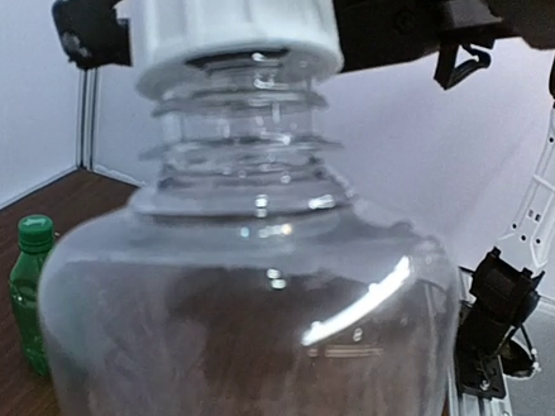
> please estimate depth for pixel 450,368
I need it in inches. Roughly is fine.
About 19 inches
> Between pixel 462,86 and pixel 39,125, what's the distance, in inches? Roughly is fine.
About 28 inches
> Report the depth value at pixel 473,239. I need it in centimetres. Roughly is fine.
About 70 centimetres
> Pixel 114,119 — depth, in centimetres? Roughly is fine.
About 79 centimetres
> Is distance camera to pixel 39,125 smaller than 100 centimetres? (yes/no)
Yes
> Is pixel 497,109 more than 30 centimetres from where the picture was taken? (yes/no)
Yes
